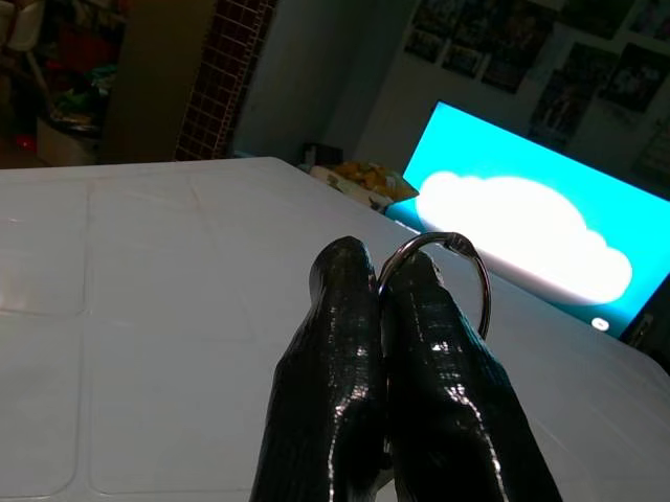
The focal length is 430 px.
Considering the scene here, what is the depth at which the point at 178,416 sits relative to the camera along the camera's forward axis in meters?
0.22

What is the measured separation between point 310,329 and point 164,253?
0.33m

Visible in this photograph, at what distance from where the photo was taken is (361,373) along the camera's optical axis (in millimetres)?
61

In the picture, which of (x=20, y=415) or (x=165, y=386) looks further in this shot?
(x=165, y=386)

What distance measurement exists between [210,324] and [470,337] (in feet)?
0.86

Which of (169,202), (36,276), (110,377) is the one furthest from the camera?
(169,202)

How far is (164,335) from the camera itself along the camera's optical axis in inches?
10.74

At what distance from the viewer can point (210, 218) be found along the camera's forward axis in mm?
470

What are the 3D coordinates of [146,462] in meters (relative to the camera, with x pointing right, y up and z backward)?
(-0.086, -0.100, -0.194)

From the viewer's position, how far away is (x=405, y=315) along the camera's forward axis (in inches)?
2.80

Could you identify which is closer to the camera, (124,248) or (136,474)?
(136,474)

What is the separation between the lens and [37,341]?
22.9 cm

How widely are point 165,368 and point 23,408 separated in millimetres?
70

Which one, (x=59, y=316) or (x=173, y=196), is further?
(x=173, y=196)

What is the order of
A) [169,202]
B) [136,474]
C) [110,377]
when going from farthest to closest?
[169,202], [110,377], [136,474]

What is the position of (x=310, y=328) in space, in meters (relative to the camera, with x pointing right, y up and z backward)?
(-0.004, -0.014, -0.069)

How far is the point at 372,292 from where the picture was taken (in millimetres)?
76

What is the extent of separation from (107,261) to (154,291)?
4.5 cm

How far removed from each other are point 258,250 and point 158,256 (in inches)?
4.42

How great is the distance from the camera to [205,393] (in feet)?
0.80

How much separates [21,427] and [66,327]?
0.07 metres

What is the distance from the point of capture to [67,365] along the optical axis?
22.3 centimetres

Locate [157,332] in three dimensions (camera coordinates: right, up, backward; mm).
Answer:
(-114, -56, -273)
